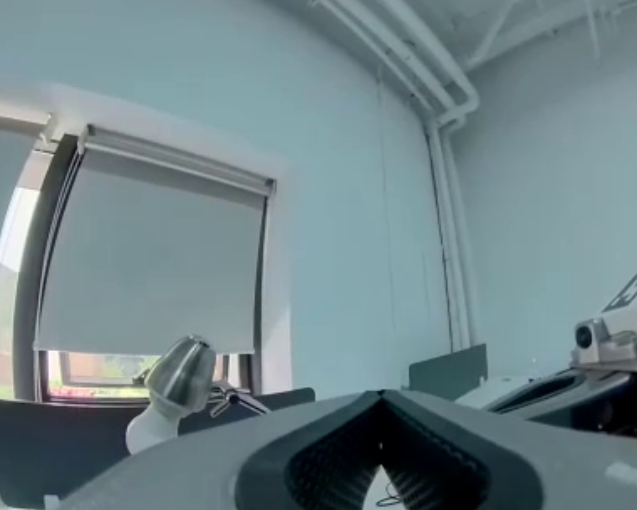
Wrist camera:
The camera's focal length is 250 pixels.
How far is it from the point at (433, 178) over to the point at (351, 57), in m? 1.02 metres
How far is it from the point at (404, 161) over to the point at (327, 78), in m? 0.68 metres
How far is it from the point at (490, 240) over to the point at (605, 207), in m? 0.80 metres
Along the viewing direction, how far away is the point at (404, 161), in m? 1.51 metres
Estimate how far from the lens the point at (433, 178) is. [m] 1.70 metres
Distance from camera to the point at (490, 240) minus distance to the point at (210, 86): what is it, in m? 0.64 metres
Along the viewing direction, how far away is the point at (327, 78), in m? 1.25 metres
